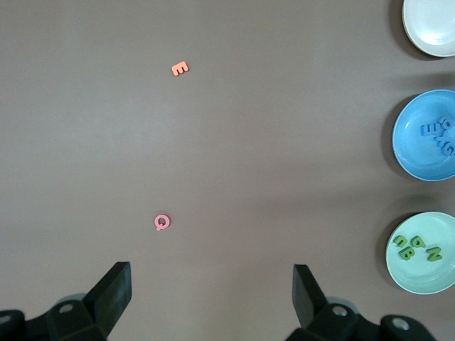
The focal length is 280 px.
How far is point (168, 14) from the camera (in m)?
0.57
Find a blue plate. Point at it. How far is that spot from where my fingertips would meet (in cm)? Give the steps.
Where the fingertips would meet: at (212, 277), depth ≈ 16.4 cm
Blue plate: at (424, 131), depth ≈ 60.9 cm
Forward = object depth - fingertip depth = 60.9 - 16.4 = 44.5 cm
Right of the fingertips ≈ 44.3 cm
Down from the fingertips ≈ -15.7 cm
Straight-line distance = √(forward² + right² + down²) = √(44.5² + 44.3² + (-15.7)²) = 64.7 cm
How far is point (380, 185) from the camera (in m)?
0.63
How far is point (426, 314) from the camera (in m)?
0.67
